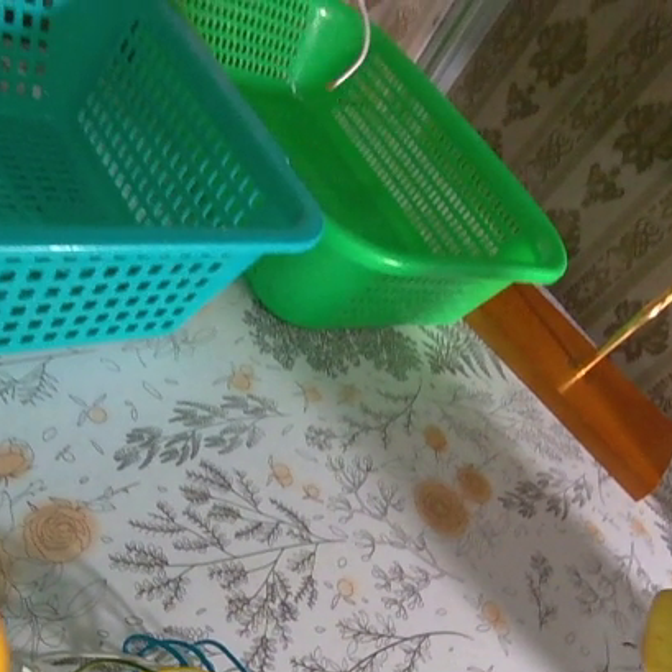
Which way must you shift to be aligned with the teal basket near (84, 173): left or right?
left

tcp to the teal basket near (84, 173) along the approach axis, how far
36.0 centimetres

